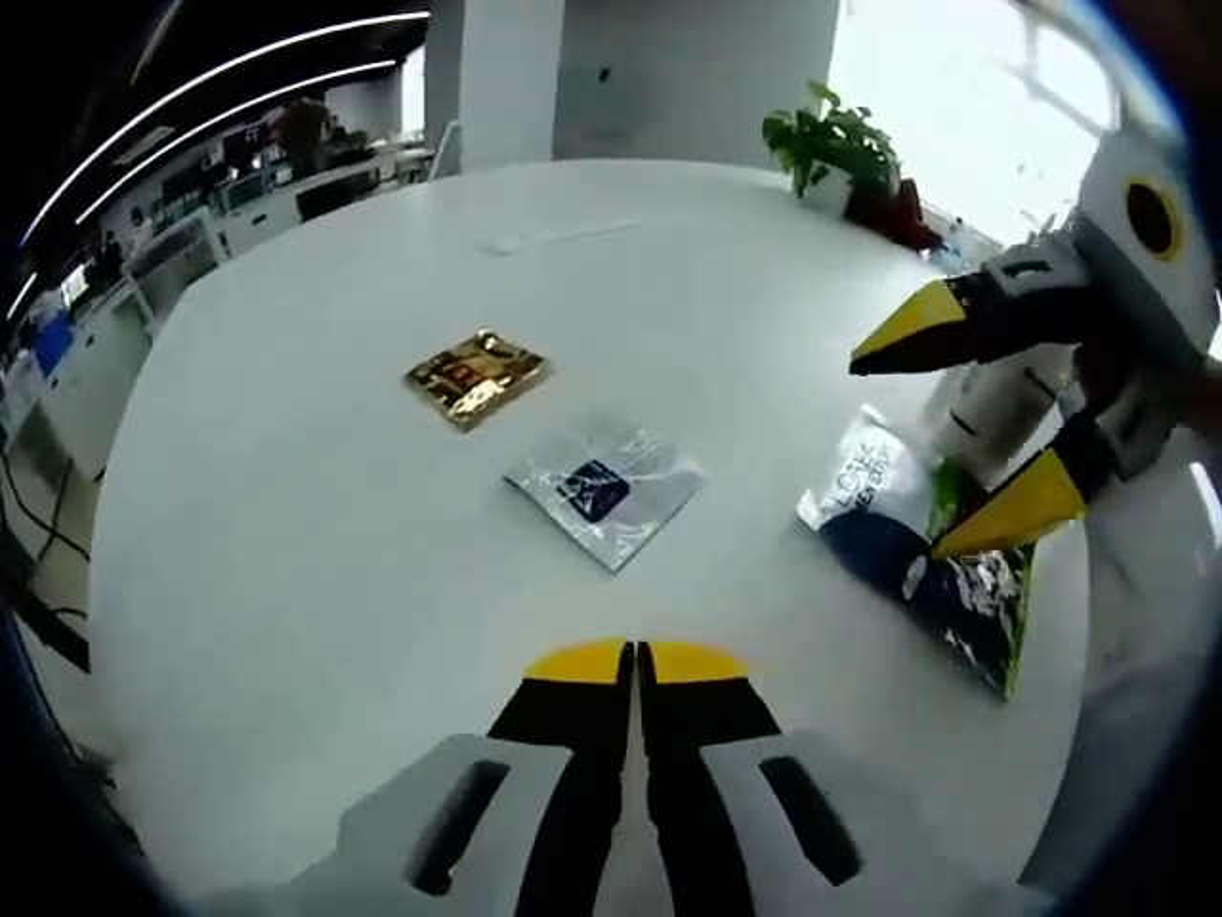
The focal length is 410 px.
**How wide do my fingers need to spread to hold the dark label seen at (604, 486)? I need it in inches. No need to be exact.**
My estimate is 1 inch.

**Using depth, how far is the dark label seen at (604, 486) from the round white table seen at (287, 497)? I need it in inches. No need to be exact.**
My estimate is 6 inches.

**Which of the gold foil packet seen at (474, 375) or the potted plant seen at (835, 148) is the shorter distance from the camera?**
It's the gold foil packet.

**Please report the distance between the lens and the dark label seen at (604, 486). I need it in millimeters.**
Around 165 millimeters.

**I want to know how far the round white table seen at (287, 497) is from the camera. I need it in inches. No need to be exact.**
The camera is 6 inches from the round white table seen at (287, 497).

